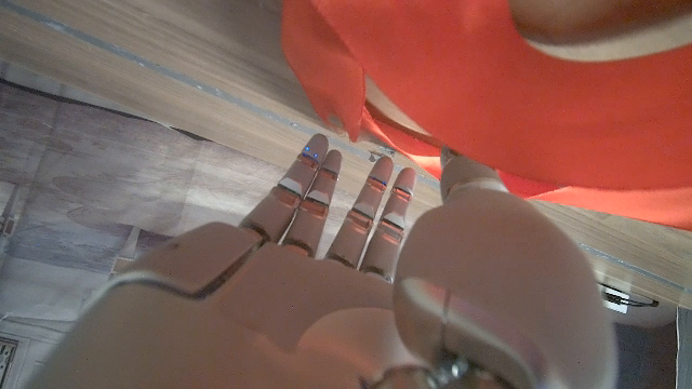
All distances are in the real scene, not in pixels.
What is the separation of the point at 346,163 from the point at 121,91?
29.5 cm

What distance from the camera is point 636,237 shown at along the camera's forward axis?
0.20m

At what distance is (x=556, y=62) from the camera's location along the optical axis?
65mm

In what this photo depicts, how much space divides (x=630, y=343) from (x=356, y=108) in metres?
1.06

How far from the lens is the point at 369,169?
0.890 feet

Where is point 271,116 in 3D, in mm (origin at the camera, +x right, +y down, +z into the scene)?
(-68, -70, 210)

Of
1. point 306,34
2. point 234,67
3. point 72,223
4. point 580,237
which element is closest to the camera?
point 306,34

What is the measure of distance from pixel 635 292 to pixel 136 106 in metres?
1.01

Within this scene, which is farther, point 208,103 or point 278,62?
point 208,103

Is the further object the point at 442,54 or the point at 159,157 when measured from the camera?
the point at 159,157

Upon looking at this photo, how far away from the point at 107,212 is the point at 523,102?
55.3cm

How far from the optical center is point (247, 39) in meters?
0.12

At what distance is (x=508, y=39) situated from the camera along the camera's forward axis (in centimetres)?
6.5

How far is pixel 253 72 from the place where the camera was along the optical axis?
0.15 m

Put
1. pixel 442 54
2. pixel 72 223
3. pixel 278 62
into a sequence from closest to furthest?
pixel 442 54 < pixel 278 62 < pixel 72 223

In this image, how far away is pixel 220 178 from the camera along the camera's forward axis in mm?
429

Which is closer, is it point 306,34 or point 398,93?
point 398,93

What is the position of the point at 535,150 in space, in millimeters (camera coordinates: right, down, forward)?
(48, -12, 62)

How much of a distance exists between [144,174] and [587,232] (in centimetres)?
60.6

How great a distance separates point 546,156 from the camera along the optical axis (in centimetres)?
6.1

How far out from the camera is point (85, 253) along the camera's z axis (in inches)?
15.09

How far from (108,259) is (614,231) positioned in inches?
25.40

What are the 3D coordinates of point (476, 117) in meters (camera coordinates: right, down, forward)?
(0.034, -0.021, 0.065)
